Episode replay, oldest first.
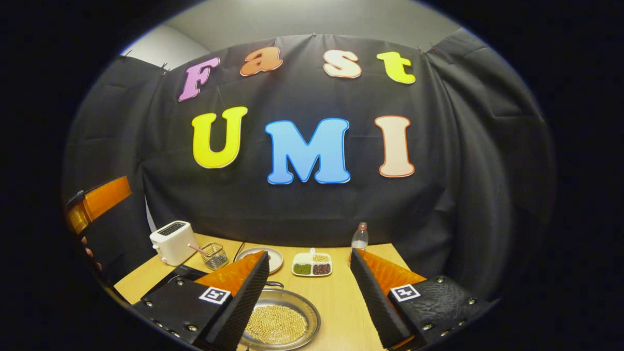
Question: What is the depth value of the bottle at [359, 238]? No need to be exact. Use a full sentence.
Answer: The camera's distance to the bottle at [359, 238] comes out to 0.54 m.

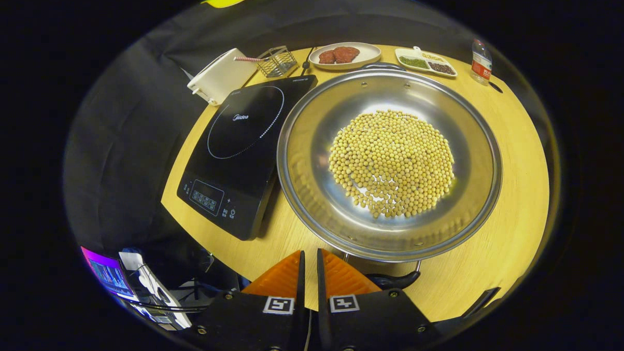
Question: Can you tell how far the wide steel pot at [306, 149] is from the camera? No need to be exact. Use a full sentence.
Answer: From the viewpoint of this photo, the wide steel pot at [306, 149] is 0.23 m away.

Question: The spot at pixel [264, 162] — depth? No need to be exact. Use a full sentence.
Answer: The spot at pixel [264, 162] is at a depth of 0.23 m.

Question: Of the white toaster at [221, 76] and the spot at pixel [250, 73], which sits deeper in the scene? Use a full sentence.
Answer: Comparing how far the white toaster at [221, 76] and the spot at pixel [250, 73] are from the camera, the farther is the spot at pixel [250, 73].

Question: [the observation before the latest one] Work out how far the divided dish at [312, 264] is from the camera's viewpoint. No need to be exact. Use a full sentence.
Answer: Looking through the camera, the divided dish at [312, 264] is about 0.57 m away.

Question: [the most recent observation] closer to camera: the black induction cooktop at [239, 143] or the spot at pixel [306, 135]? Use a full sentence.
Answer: Of the black induction cooktop at [239, 143] and the spot at pixel [306, 135], nearest the camera position is the spot at pixel [306, 135].

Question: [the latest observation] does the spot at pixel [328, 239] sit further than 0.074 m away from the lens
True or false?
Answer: True.

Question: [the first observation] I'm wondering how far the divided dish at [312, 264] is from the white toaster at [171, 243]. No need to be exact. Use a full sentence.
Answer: A straight line from the white toaster at [171, 243] to the divided dish at [312, 264] would be 0.58 m long.

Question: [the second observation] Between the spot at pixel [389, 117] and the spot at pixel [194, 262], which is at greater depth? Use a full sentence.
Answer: When the spot at pixel [389, 117] and the spot at pixel [194, 262] are compared by camera distance, the farther is the spot at pixel [194, 262].

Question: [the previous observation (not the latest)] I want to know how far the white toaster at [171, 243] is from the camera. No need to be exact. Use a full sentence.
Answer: The white toaster at [171, 243] is at a depth of 0.42 m.

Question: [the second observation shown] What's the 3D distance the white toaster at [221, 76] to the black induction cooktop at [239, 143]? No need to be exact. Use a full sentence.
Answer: The white toaster at [221, 76] and the black induction cooktop at [239, 143] are 0.32 m apart.

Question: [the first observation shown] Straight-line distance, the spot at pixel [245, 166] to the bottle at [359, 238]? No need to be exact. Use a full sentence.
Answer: The distance from the spot at pixel [245, 166] to the bottle at [359, 238] is 0.57 m.

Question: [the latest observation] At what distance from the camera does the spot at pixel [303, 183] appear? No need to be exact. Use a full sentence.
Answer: The range from the camera to the spot at pixel [303, 183] is 0.20 m.

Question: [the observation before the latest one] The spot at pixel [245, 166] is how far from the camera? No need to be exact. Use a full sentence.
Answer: The camera's distance to the spot at pixel [245, 166] comes out to 0.69 m.

